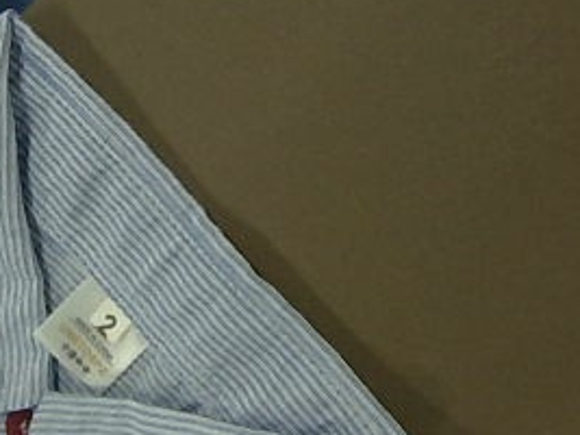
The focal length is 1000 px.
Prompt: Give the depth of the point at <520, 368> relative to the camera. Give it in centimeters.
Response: approx. 25.3cm

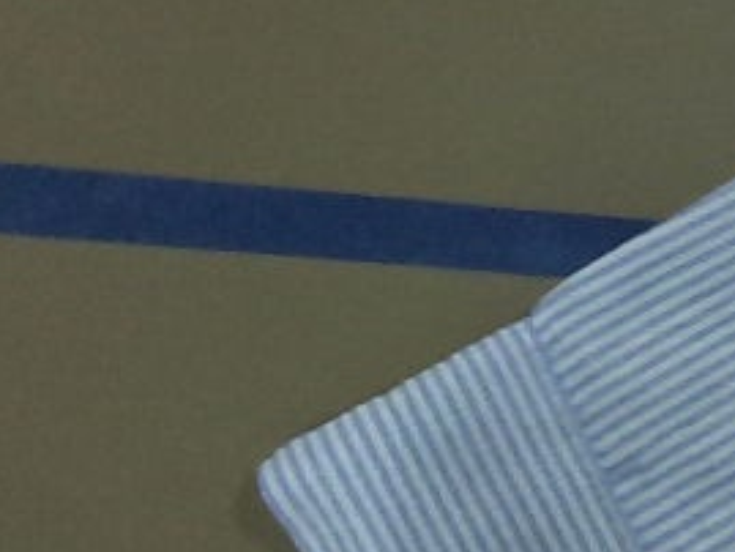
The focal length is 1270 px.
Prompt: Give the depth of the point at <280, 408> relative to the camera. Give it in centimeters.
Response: approx. 18.0cm

